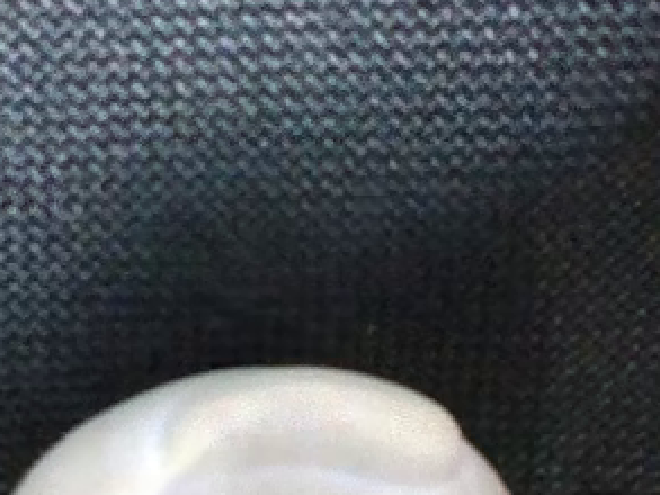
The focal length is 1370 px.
I want to know how far pixel (516, 221) is from the camera. Use cm.
12.6
Can you tell how far pixel (201, 88) is from the camera, in cm?
11.9
depth of pixel (122, 147)
Use cm.
12.0
Calculate the distance from pixel (122, 147) to pixel (201, 88). Use cm.
0.9
Tell me the distance from the camera to pixel (140, 424). Use cm.
11.4
depth from camera for pixel (449, 149)
Use cm.
12.3
Estimate depth: pixel (359, 19). Use cm.
11.8
